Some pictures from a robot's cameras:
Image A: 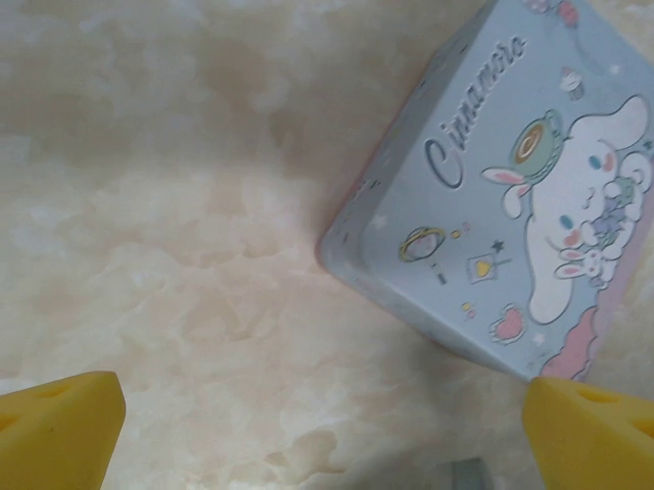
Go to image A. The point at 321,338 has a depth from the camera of 22.8 cm.
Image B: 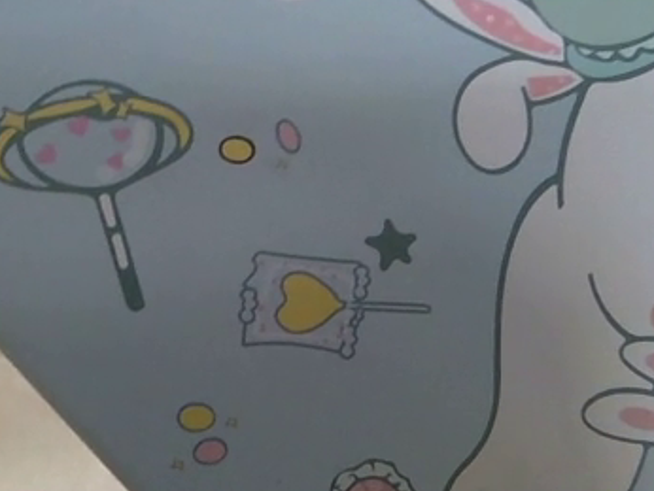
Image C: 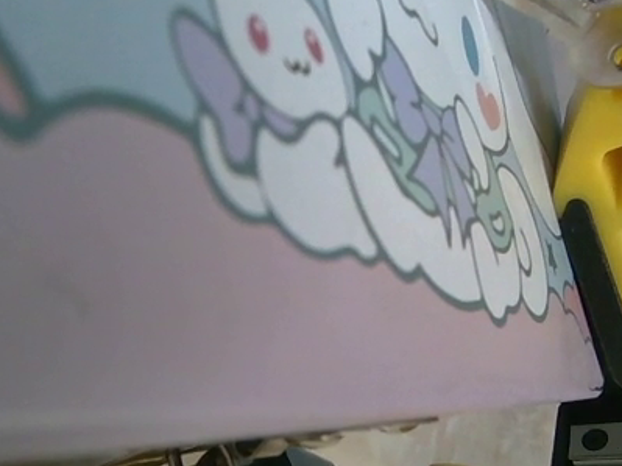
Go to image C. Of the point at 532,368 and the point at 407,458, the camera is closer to the point at 532,368.
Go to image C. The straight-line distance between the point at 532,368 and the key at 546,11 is 5.2 cm.
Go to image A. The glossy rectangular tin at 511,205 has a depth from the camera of 17.6 cm.
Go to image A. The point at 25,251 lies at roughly 19.2 cm from the camera.
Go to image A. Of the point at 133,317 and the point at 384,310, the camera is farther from the point at 384,310.
